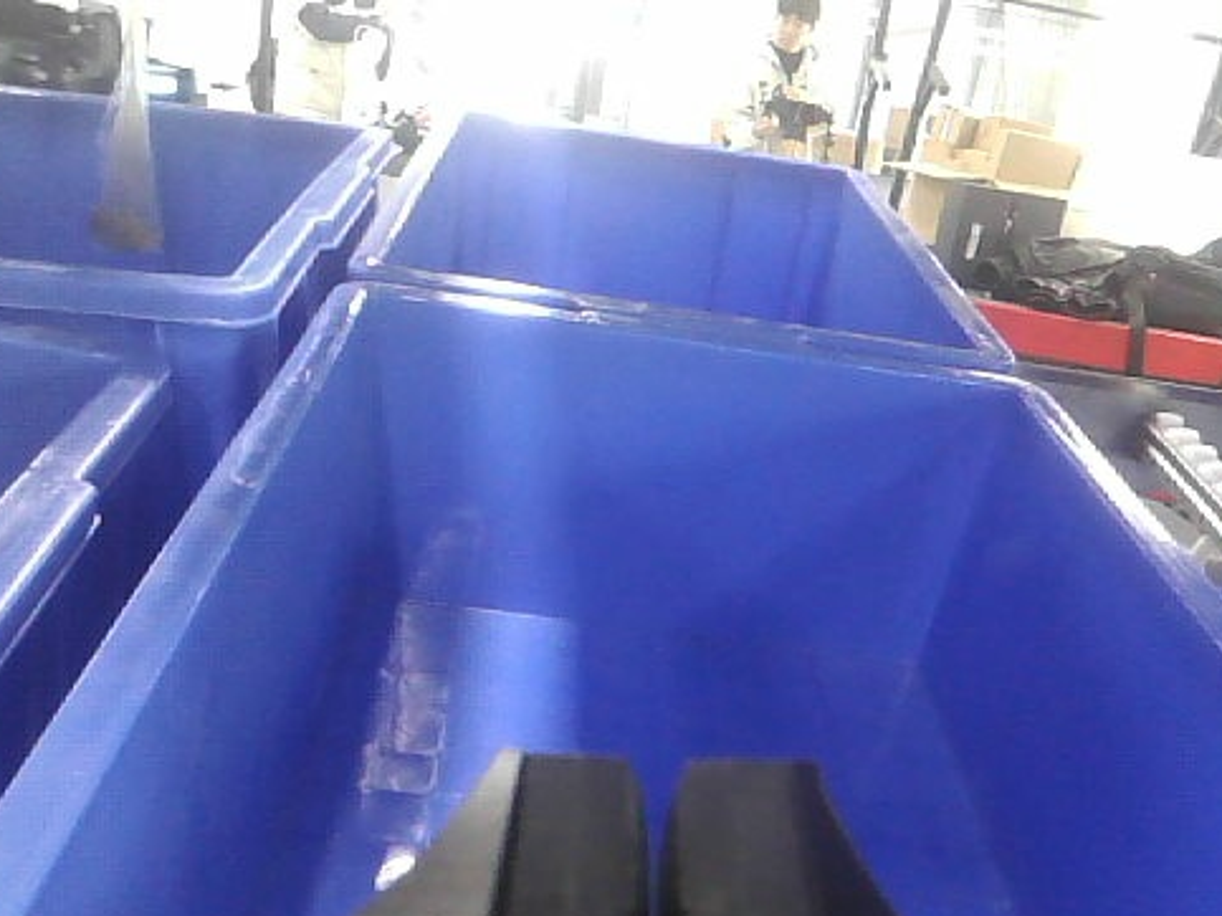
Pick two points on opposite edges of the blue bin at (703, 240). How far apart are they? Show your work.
Real size ≈ 34.5 cm
Edges: (392, 190), (951, 281)
Apparent size = √((951 - 392)² + (281 - 190)²) = 566 px
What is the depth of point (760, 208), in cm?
103.2
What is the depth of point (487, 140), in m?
0.99
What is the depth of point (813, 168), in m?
1.02
